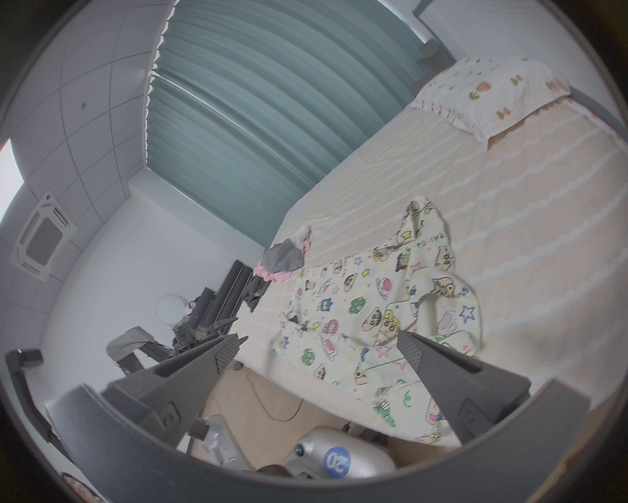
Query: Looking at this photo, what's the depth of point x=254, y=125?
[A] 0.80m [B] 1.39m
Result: B
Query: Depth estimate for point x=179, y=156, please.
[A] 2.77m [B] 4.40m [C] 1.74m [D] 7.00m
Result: C
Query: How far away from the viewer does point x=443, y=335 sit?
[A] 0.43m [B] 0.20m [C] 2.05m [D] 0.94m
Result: B
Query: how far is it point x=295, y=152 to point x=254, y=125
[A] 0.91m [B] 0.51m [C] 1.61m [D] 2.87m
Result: B
